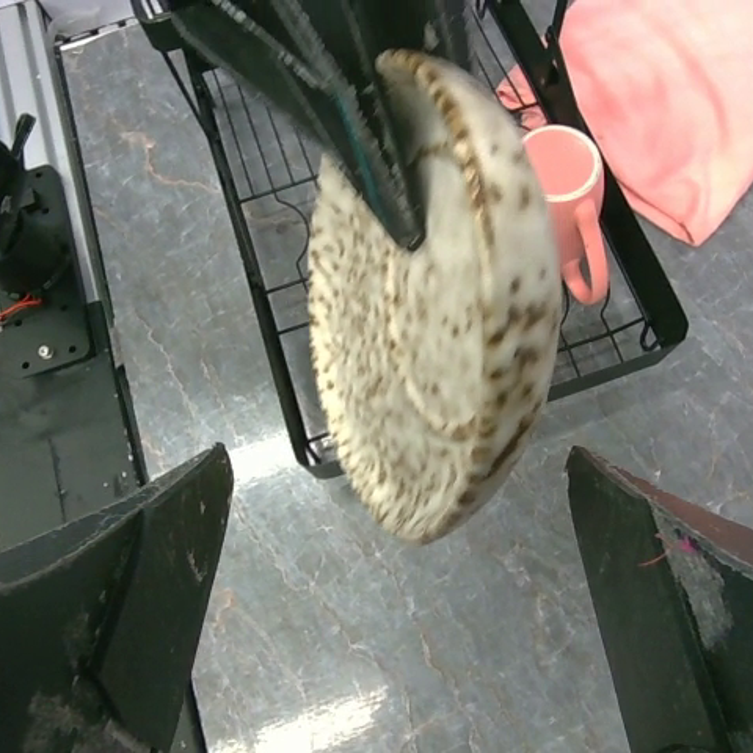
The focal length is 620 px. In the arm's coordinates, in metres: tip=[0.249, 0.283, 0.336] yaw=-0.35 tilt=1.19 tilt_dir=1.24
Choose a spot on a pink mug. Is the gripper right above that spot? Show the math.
Pink mug: pixel (563, 157)
Going straight down, the gripper lands at: (402, 479)
Gap right in the image ≈ 0.098 m
Gap up in the image ≈ 0.231 m
Image right, in the arm's axes = (cos(yaw), sin(yaw)) = (cos(-0.35), sin(-0.35)) = (0.939, -0.343)
Image up, in the arm's axes = (-sin(yaw), cos(yaw)) = (0.343, 0.939)
Move = gap right * image right + gap up * image up = 0.098 * (0.939, -0.343) + 0.231 * (0.343, 0.939) = (0.171, 0.183) m
Target = tip + move = (0.249, 0.283) + (0.171, 0.183) = (0.420, 0.466) m
Length of the move = sqrt(0.171^2 + 0.183^2) = 0.250 m
Lined up (within 0.02 m)? 0.250 >= 0.02, so no
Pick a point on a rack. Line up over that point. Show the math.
Rack: pixel (614, 338)
Going straight down, the gripper lands at: (402, 479)
Gap right in the image ≈ 0.157 m
Gap up in the image ≈ 0.157 m
Image right, in the arm's axes = (cos(yaw), sin(yaw)) = (cos(-0.35), sin(-0.35)) = (0.939, -0.343)
Image up, in the arm's axes = (-sin(yaw), cos(yaw)) = (0.343, 0.939)
Move = gap right * image right + gap up * image up = 0.157 * (0.939, -0.343) + 0.157 * (0.343, 0.939) = (0.201, 0.094) m
Target = tip + move = (0.249, 0.283) + (0.201, 0.094) = (0.450, 0.377) m
Length of the move = sqrt(0.201^2 + 0.094^2) = 0.222 m
Lined up before moving (within 0.02 m)? 0.222 >= 0.02, so no
